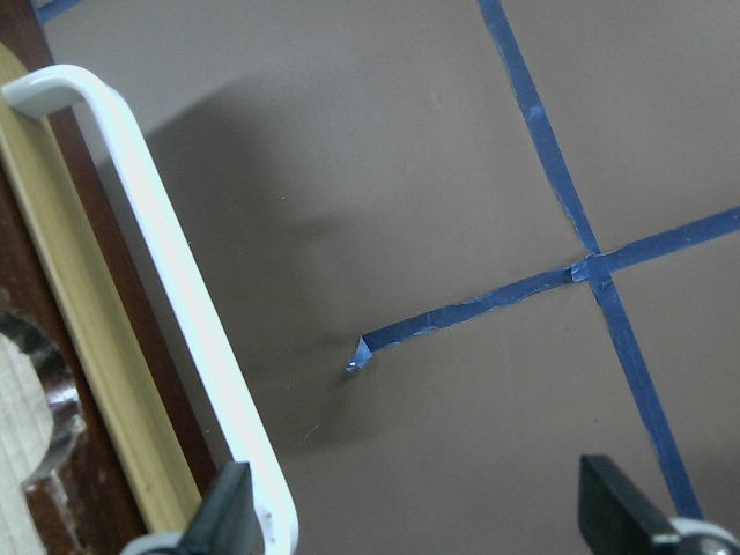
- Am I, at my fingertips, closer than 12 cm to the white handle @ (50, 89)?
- No.
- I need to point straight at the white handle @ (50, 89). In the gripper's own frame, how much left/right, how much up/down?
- Left 11.1 cm and up 11.6 cm.
